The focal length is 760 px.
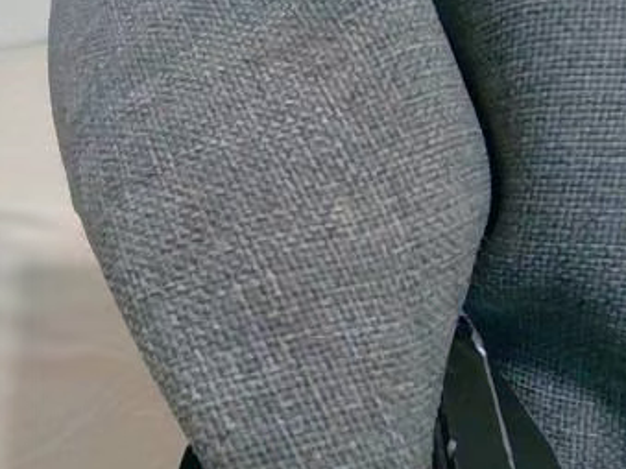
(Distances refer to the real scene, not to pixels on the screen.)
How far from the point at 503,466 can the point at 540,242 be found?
0.024 m

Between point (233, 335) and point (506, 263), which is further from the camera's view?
point (506, 263)

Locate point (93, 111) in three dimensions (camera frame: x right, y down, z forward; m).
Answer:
(-0.023, -0.013, 0.078)

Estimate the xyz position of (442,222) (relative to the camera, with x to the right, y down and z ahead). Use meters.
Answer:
(0.013, -0.001, 0.073)

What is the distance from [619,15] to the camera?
78mm

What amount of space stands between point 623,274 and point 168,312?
4.7 cm

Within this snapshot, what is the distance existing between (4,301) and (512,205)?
491 millimetres

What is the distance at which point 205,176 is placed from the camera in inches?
2.72

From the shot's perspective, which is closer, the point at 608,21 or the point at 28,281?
the point at 608,21

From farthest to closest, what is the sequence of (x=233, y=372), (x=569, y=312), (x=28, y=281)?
(x=28, y=281) > (x=569, y=312) > (x=233, y=372)

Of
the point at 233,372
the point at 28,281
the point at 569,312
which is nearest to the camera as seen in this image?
the point at 233,372

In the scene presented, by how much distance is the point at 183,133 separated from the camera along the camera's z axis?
2.83 inches

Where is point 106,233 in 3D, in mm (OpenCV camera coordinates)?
(-19, 0, 71)

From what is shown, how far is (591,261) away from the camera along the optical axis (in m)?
0.080

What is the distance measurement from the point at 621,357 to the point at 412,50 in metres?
0.040

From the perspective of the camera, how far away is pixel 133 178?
0.234 ft

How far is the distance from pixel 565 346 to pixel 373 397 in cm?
3.4

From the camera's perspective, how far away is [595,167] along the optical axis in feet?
0.259

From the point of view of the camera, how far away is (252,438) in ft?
0.202

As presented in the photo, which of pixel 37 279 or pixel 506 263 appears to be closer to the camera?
pixel 506 263

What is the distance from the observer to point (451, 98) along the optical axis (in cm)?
7.9

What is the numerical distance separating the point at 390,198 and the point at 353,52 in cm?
1.6

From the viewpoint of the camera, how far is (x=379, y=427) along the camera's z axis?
0.063 metres
